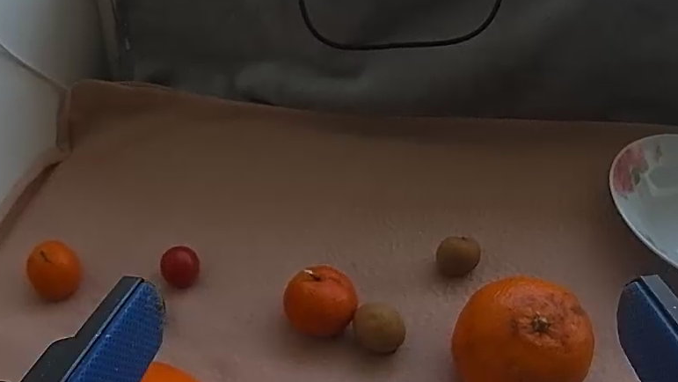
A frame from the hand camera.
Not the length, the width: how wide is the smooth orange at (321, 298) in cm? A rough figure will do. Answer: 4
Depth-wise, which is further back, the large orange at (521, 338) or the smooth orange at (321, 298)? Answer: smooth orange
